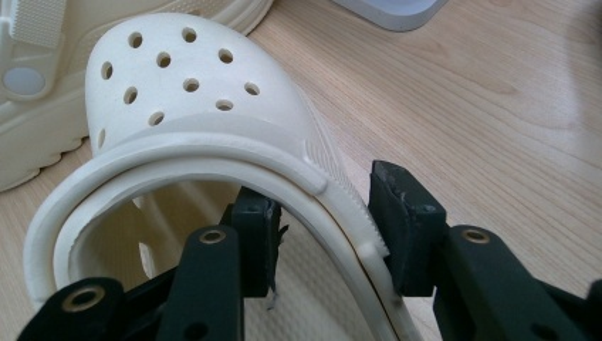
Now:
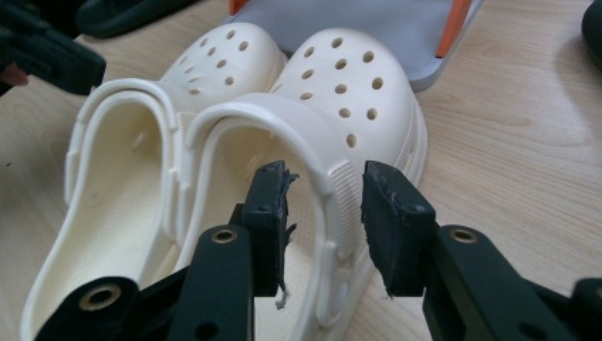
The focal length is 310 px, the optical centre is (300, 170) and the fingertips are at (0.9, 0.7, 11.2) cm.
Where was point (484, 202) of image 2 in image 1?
[437, 173]
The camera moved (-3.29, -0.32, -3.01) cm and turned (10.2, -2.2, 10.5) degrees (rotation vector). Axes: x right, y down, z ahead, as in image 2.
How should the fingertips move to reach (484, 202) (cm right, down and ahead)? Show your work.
Same point in image 1: (437, 173)
Lens distortion: small
Corrected for the turn = (437, 173) rotated by (-10.2, 2.2, -10.5) degrees = (456, 202)
Disparity in x = 456 − 484 = -28 px
Pixels from centre = 456 − 300 = 156 px
Depth = (focal length × move right − pixels from centre × move ahead) ÷ disparity = (310 × (-3.29) − 156 × (-3.01)) ÷ (-28) = (-1019.9 − (-469.56)) ÷ (-28) = -550.34 ÷ (-28) = 19.7 cm
Right of the camera ≈ 11.9 cm
Down from the camera ≈ 2.1 cm
From the fingertips = (right, down, depth) − fingertips = (11.9, 2.1, 19.7) − (0.9, 0.7, 11.2) = (11.0, 1.4, 8.5) cm
Between the fingers? no
